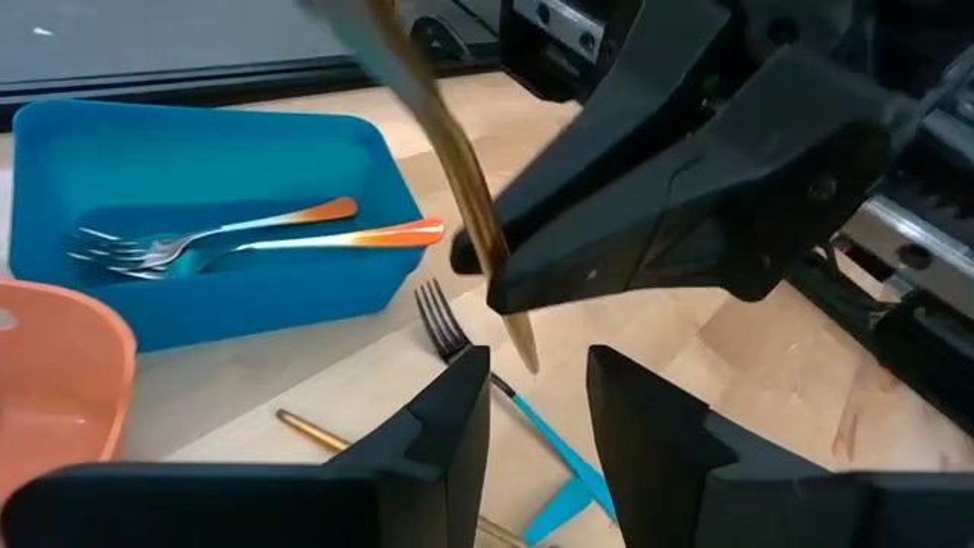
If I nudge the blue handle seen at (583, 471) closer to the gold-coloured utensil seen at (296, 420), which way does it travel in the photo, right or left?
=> Left
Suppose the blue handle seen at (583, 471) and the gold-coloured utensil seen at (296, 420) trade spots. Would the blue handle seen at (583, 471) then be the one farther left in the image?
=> Yes
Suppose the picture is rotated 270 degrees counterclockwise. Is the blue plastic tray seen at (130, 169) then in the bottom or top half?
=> Top
